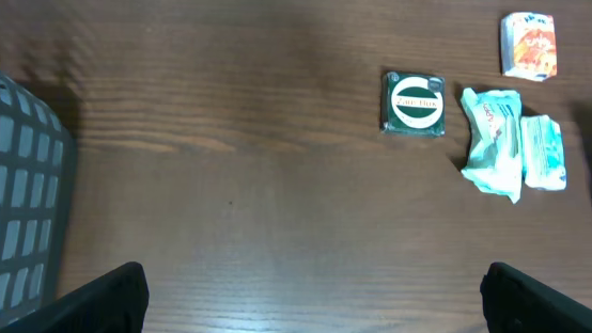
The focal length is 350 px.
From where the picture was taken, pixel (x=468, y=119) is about 385 millimeters away.
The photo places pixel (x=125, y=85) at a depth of 369 millimeters.
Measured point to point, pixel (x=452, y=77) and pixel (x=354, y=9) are 139 millimeters apart.
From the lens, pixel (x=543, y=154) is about 352 millimeters away.
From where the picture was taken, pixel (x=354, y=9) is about 397 millimeters away.
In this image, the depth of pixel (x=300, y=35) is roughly 389 millimeters.
